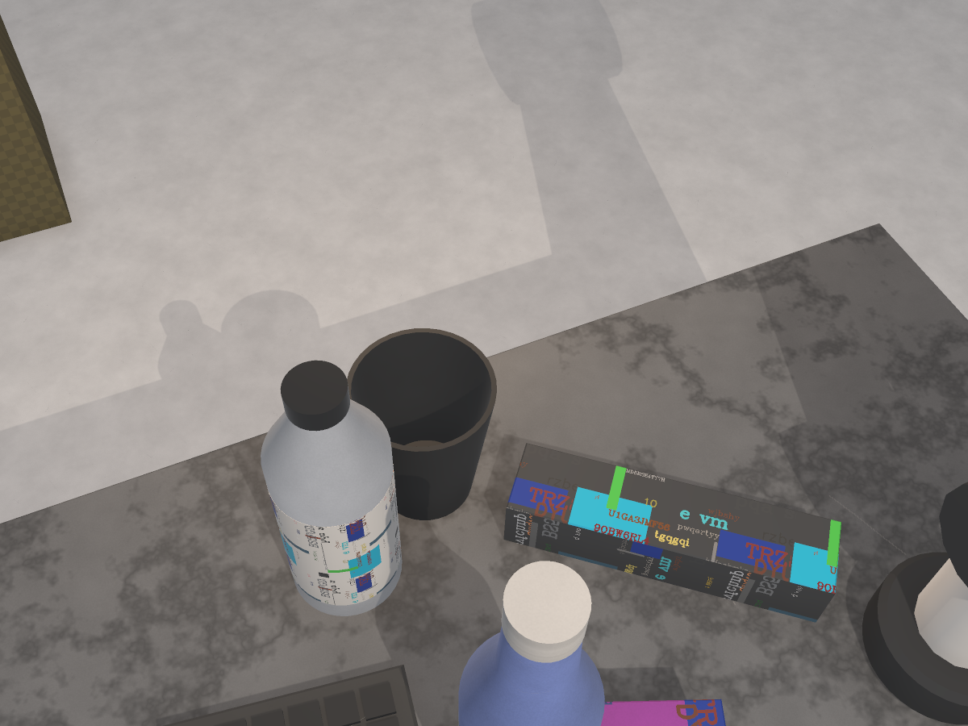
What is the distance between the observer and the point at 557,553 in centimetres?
62.0

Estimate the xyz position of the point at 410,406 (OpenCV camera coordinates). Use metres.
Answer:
(-0.045, 0.026, 0.637)

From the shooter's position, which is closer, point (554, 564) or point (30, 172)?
point (554, 564)

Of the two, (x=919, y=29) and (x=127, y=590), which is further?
(x=919, y=29)

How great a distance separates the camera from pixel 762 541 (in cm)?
58.4

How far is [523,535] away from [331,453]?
6.71 inches

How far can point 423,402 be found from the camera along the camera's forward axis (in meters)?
0.636

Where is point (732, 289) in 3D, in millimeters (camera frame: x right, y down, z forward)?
(177, -53, 748)

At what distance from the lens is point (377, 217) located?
1630 mm

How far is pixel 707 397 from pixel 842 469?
9.5 centimetres

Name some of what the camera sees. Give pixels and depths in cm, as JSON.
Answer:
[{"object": "cup", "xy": [428, 410], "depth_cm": 64.1}, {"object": "bottle", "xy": [333, 493], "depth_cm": 49.2}]

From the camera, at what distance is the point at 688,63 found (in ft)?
6.151

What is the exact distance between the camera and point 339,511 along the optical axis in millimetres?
500

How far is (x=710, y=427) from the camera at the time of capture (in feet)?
2.222

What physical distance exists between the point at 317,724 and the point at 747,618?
0.247 m

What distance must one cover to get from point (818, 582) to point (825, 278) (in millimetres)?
267

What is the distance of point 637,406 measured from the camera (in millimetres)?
685

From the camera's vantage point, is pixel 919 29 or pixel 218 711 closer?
pixel 218 711
